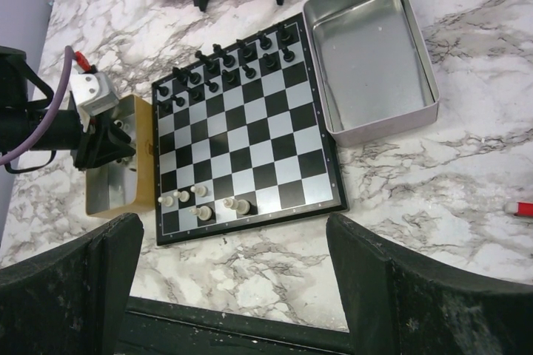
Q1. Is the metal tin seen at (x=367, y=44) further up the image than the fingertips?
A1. Yes.

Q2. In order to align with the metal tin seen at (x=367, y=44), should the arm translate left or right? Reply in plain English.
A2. Measured against the claw, the metal tin seen at (x=367, y=44) lies right.

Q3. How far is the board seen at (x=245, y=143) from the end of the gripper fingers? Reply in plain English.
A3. From the fingertips, the distance to the board comes to 0.298 m.

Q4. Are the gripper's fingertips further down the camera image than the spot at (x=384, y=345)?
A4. No.

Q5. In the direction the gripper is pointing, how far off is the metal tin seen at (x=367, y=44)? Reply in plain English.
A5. The forward offset of the metal tin seen at (x=367, y=44) from the gripper's fingertips along the approach axis is 0.308 m.

